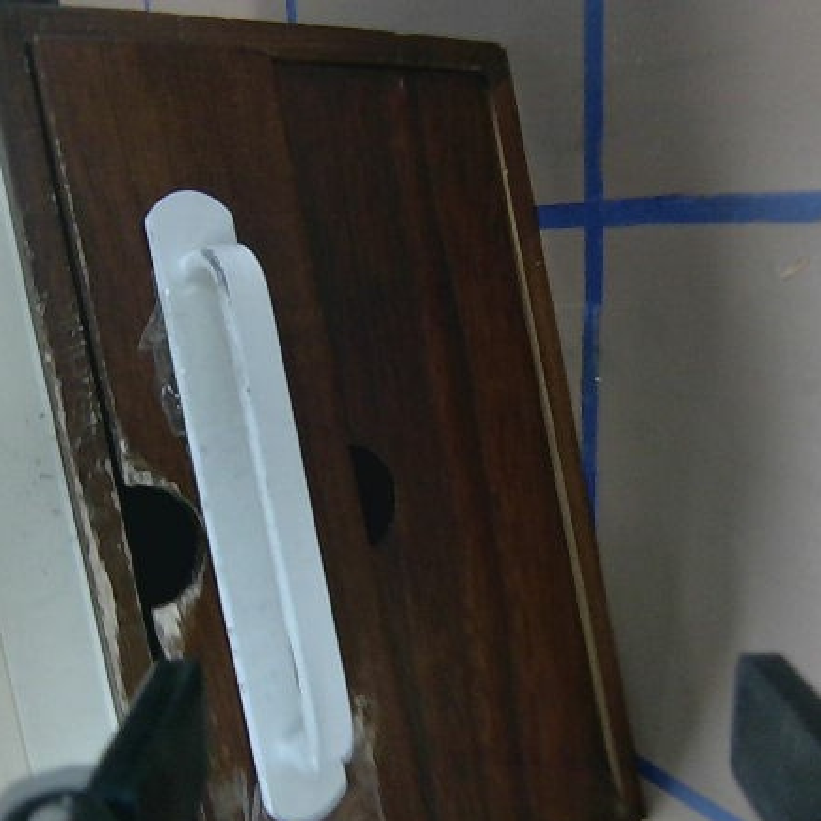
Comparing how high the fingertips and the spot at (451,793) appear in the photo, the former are higher.
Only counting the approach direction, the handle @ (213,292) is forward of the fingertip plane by 5.0 inches.
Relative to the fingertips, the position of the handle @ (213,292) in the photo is higher.
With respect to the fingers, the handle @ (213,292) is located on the left.
